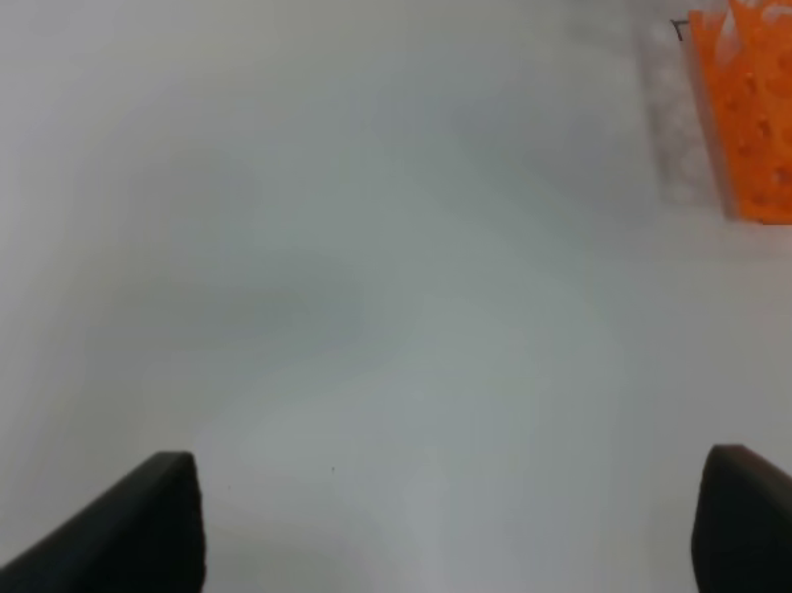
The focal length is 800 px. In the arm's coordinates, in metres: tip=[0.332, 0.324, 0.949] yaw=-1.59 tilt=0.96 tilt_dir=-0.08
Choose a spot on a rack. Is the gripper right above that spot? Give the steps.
Rack: pixel (782, 114)
Going straight down, the gripper lands: below the picture
Offset right in the picture ~ 0.198 m
Offset up in the picture ~ 0.269 m
Picture right, in the arm's axes = (cos(yaw), sin(yaw)) = (cos(-1.59), sin(-1.59)) = (-0.019, -1.000)
Picture up, in the arm's axes = (-sin(yaw), cos(yaw)) = (1.000, -0.019)
Move = offset right * picture right + offset up * picture up = 0.198 * (-0.019, -1.000) + 0.269 * (1.000, -0.019) = (0.265, -0.203) m
Target = tip + move = (0.332, 0.324) + (0.265, -0.203) = (0.597, 0.121) m
Distance to move = sqrt(0.265**2 + (-0.203)**2) = 0.334 m
Lined up (within 0.02 m)? 0.334 >= 0.02, so no
